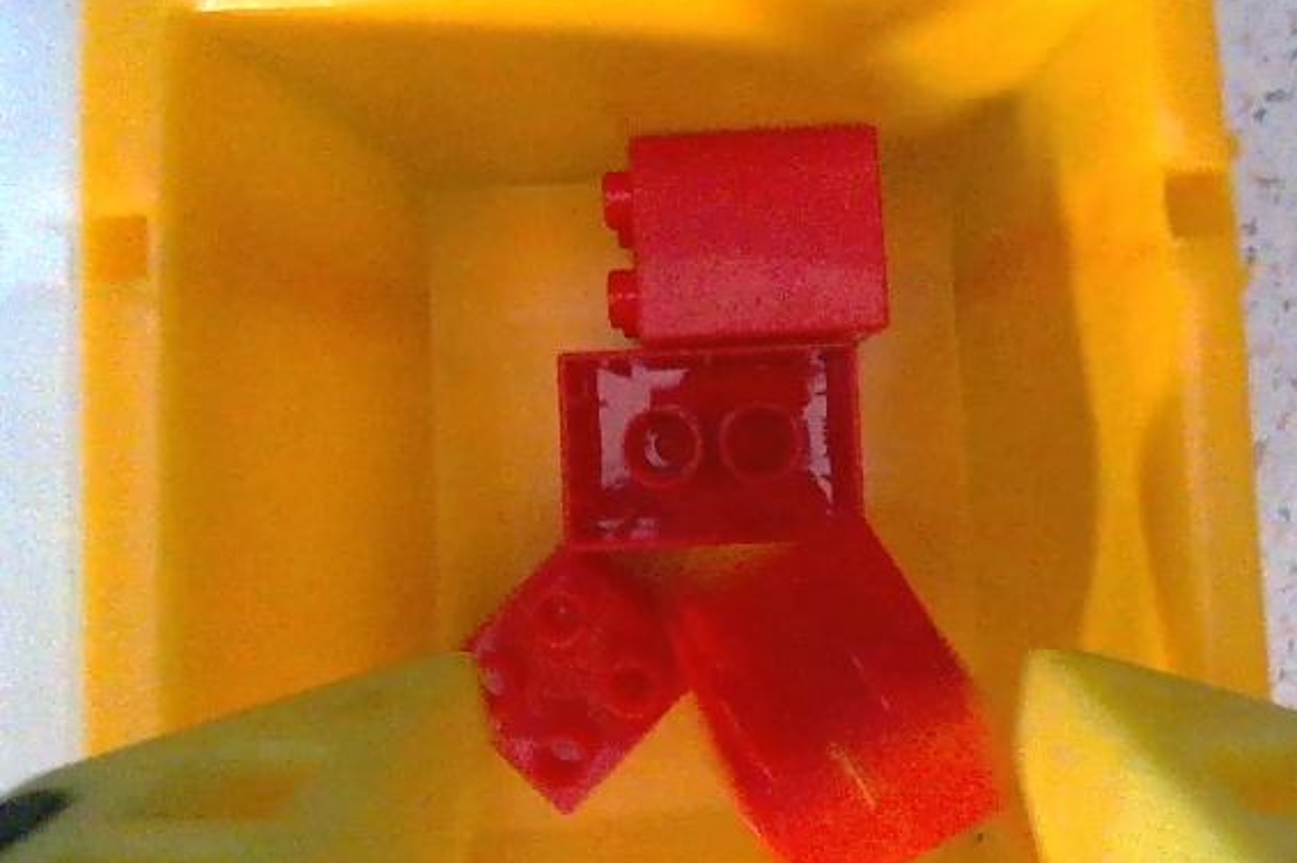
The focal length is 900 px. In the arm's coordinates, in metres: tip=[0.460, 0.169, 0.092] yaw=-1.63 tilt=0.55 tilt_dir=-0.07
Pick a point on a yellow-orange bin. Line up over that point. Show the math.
Yellow-orange bin: at (354, 127)
Going straight down, the gripper lands at: (747, 628)
Offset right in the picture ≈ -0.056 m
Offset up in the picture ≈ 0.072 m
Picture right, in the arm's axes = (cos(yaw), sin(yaw)) = (cos(-1.63), sin(-1.63)) = (-0.059, -0.998)
Picture up, in the arm's axes = (-sin(yaw), cos(yaw)) = (0.998, -0.059)
Move = offset right · picture right + offset up · picture up = -0.056 · (-0.059, -0.998) + 0.072 · (0.998, -0.059) = (0.075, 0.052) m
Goal = tip + move = (0.460, 0.169) + (0.075, 0.052) = (0.535, 0.221) m
Distance to move = √(0.075² + 0.052²) = 0.091 m
Lined up to begin with (within 0.02 m)? 0.091 ≥ 0.02, so no
